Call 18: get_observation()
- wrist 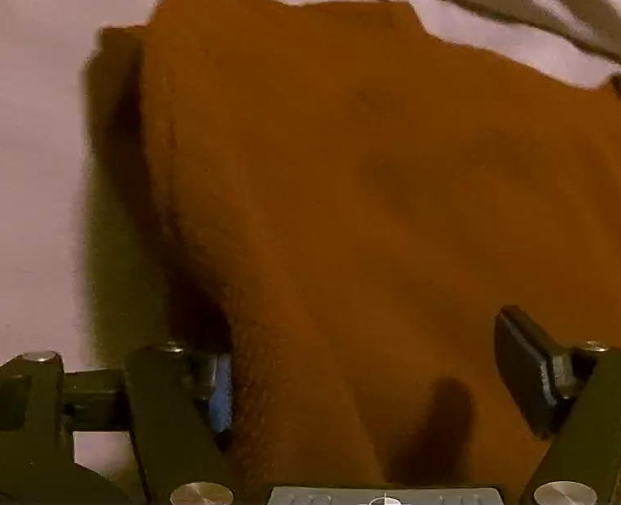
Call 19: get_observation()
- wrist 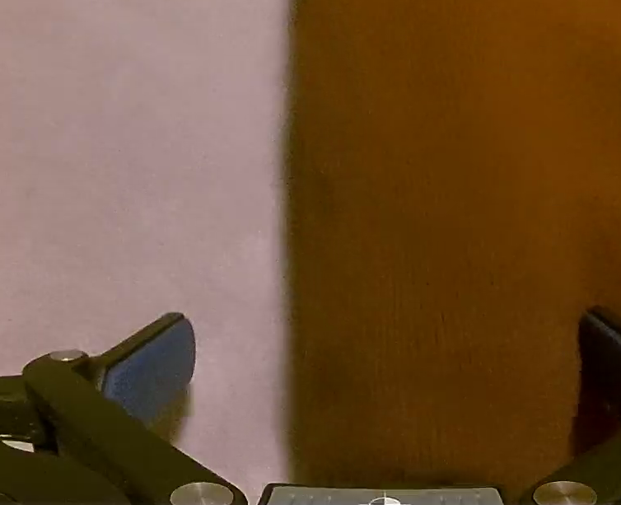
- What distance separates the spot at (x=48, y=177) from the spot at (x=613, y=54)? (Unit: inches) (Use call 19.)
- ~7.7 inches
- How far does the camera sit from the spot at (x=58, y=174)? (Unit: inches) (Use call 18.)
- Around 8.0 inches.
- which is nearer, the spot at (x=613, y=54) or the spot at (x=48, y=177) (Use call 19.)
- Going with the spot at (x=613, y=54).
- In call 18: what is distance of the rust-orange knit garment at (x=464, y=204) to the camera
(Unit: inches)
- It's about 8.7 inches away.
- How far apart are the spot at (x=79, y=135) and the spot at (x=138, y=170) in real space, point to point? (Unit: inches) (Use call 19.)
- Roughly 1.2 inches in a straight line.
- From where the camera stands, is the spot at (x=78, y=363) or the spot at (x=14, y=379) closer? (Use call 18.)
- That would be the spot at (x=14, y=379).
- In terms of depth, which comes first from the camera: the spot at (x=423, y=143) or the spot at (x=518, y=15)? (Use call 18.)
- The spot at (x=423, y=143) is the nearer one.
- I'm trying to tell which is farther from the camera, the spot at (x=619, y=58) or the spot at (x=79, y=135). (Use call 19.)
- The spot at (x=79, y=135) is the more distant one.
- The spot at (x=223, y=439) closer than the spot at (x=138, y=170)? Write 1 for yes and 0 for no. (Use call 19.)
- 1
